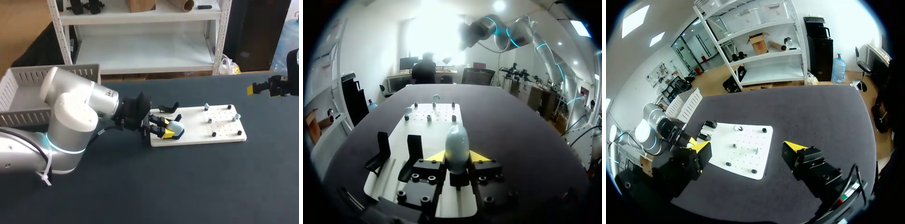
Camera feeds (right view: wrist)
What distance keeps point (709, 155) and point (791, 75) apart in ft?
5.052

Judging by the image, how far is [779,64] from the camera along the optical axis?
1.676 m

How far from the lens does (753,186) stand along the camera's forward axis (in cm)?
19.4

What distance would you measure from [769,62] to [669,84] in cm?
351.9

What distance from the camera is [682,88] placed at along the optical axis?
2229 mm

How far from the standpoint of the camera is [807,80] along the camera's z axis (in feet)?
4.041

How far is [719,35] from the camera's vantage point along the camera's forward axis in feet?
8.167

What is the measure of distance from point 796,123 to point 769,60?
5.628 ft

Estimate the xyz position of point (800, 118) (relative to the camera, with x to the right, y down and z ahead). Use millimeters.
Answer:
(157, 27, 274)

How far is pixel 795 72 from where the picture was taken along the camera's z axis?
4.483ft

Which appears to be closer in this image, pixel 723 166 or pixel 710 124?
pixel 723 166

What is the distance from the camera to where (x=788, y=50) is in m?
1.030

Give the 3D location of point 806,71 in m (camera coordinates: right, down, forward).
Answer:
(0.787, -0.524, 1.133)

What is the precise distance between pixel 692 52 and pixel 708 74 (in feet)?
4.714

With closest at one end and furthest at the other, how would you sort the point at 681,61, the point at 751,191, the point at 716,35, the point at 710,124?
the point at 751,191, the point at 710,124, the point at 716,35, the point at 681,61

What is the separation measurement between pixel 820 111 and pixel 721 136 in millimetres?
349

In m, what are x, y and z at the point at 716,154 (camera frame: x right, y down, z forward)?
(-0.110, 0.151, 0.290)

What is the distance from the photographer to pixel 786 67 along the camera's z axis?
5.028 ft

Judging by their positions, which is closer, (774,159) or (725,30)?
(774,159)

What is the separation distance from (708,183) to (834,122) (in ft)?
1.431

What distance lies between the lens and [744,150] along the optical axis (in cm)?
26.9

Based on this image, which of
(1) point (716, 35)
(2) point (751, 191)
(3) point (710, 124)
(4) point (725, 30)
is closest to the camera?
(2) point (751, 191)

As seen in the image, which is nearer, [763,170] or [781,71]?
[763,170]
